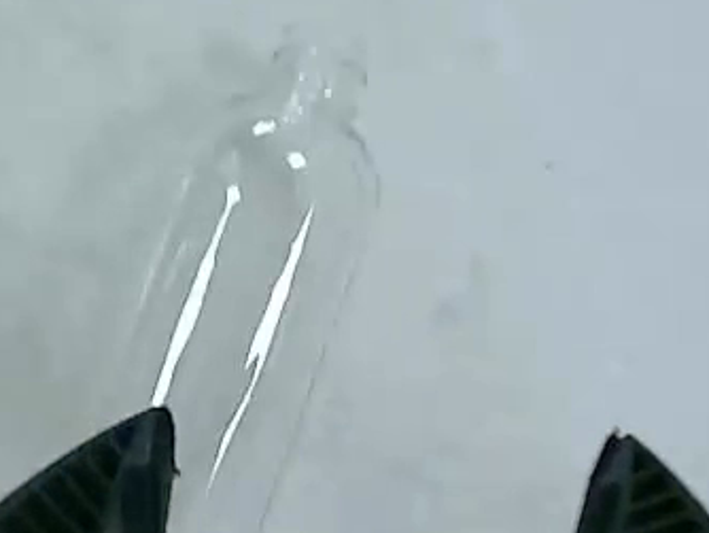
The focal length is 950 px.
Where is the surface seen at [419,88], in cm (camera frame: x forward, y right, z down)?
(25.4, 1.6, -4.6)

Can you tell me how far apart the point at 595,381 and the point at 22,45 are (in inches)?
6.69

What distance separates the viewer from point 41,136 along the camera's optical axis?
223 mm

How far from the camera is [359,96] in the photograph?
249 mm

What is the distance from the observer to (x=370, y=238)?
24.7cm

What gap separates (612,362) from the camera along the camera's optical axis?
267 mm

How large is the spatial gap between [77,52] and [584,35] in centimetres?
13.4

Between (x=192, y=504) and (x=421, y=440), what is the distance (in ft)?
0.203

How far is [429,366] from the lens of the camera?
0.250 m

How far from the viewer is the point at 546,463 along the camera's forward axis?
10.18 inches

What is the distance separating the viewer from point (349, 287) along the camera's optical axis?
0.244 m

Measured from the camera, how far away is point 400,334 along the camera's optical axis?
248 mm

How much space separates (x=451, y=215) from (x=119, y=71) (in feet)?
0.301

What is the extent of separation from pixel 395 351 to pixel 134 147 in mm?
83

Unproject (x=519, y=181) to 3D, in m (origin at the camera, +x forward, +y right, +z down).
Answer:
(0.263, 0.043, -0.022)

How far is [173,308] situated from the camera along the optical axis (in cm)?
22.8

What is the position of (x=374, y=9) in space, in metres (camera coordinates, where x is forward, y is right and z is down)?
(0.250, 0.005, -0.064)

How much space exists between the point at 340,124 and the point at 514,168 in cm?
4.9
